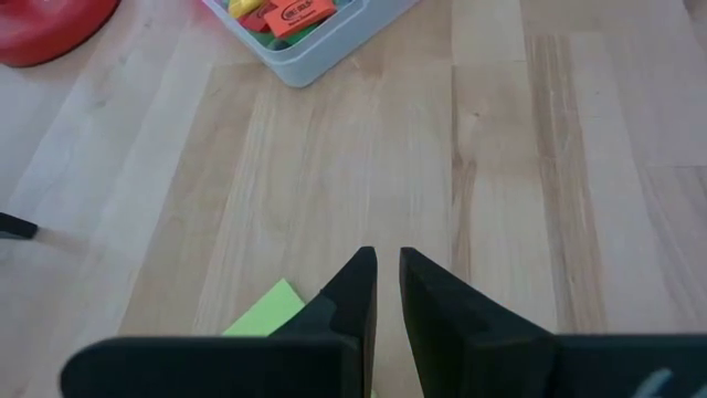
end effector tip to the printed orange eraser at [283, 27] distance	0.212m
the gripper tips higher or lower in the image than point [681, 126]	lower
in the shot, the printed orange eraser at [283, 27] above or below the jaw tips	above
